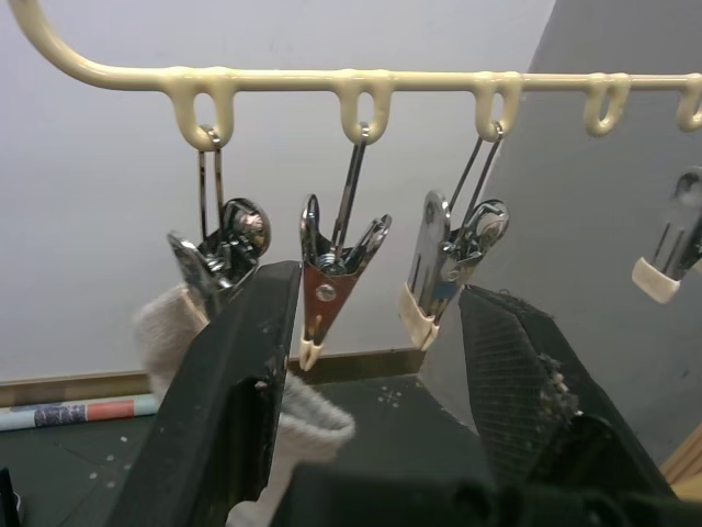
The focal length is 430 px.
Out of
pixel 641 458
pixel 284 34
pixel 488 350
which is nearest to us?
pixel 641 458

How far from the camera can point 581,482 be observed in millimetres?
66

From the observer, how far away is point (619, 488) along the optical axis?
0.06 metres

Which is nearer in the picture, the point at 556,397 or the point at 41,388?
the point at 556,397

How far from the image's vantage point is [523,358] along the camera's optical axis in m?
0.07

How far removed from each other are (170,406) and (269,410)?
14mm

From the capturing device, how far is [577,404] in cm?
6.3

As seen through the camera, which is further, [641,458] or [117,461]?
[117,461]

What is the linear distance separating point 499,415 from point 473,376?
12 millimetres

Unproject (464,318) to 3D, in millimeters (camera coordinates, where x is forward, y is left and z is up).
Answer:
(99, -26, -13)

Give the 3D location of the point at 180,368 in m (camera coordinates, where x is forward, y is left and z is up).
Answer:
(0.068, 0.027, -0.016)

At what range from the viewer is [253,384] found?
64 mm

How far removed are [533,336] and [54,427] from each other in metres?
0.90

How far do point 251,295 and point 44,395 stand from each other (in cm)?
89.7

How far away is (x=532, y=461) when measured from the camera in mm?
69

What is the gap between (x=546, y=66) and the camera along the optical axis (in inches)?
28.58

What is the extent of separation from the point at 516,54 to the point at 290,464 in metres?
0.78

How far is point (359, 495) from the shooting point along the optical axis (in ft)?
0.16

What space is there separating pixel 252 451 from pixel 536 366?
0.05 meters

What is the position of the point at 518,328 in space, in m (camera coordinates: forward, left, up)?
(0.078, -0.030, -0.012)

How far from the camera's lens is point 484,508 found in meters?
0.05

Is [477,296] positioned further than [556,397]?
Yes

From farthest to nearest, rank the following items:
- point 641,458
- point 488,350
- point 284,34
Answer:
point 284,34 → point 488,350 → point 641,458
